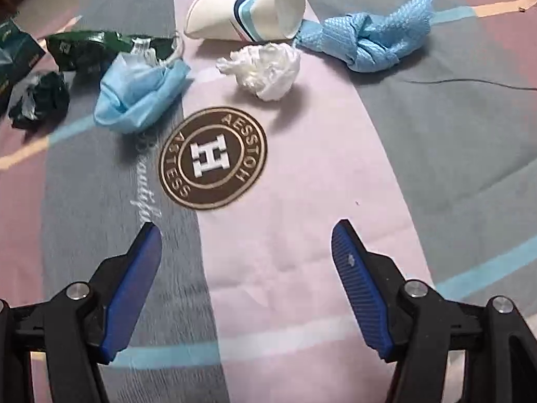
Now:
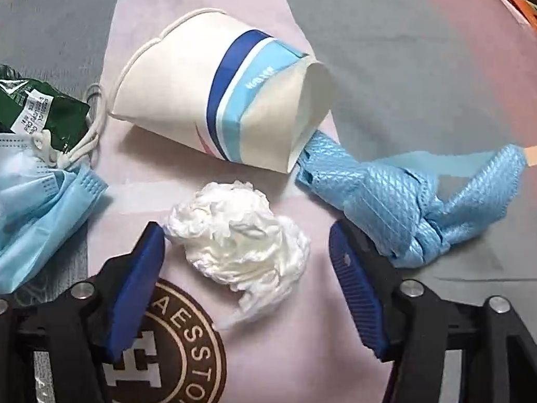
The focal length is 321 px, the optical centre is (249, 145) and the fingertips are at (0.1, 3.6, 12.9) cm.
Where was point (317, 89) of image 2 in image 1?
out of view
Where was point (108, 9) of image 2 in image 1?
out of view
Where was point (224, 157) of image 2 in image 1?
[253, 40]
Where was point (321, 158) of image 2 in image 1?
[306, 30]
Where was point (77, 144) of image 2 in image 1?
[169, 56]
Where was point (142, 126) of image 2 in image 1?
[205, 38]
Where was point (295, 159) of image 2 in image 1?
[293, 35]
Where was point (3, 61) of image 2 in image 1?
[112, 29]
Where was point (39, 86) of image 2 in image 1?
[140, 36]
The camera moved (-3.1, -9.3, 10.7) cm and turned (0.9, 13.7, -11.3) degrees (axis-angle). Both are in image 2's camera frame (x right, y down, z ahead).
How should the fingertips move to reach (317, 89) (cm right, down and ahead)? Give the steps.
Same point in image 1: out of view, so can't triangulate
Estimated depth ≈ 13.4 cm
Right of the camera = (x − centre x) × depth ÷ focal length = (317 − 249) × 13.4 ÷ 321 = 2.8 cm
Down from the camera = (y − centre y) × depth ÷ focal length = (89 − 145) × 13.4 ÷ 321 = -2.3 cm
Offset = (right, down, depth) − fingertips = (2.8, -2.3, 13.4) − (0.1, 3.6, 12.9) = (2.7, -5.9, 0.5) cm
If I closed now, would that point be between the fingertips? no
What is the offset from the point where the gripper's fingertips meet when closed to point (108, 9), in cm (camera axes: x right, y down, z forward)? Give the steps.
Same point in image 1: out of view, so can't triangulate
Estimated depth ≈ 21.2 cm
Right of the camera ≈ -10.7 cm
Down from the camera ≈ -10.4 cm
Offset = (right, down, depth) − fingertips = (-10.7, -10.4, 21.2) − (0.1, 3.6, 12.9) = (-10.8, -14.0, 8.3) cm
If I closed now, would that point be between the fingertips? no
